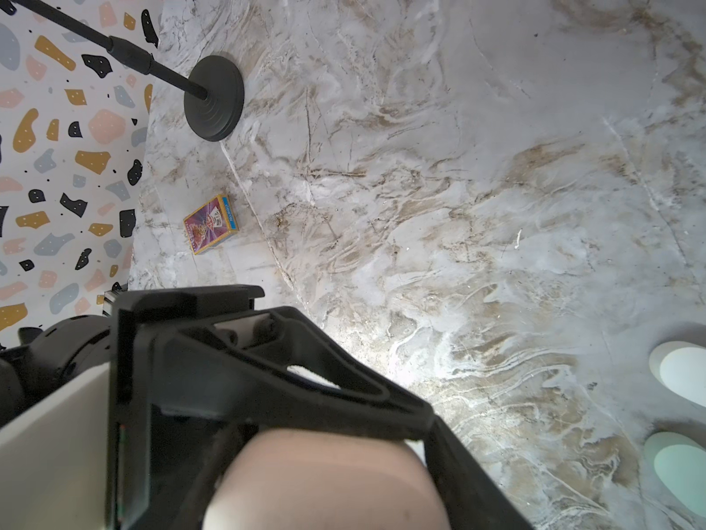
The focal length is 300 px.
The small card box near (211, 224) appears at a camera distance of 0.445 m.
The spot at (373, 247) appears at a camera distance of 0.372 m.
The spot at (475, 138) appears at a camera distance of 0.322 m.
The spot at (609, 259) appears at a camera distance of 0.290 m.
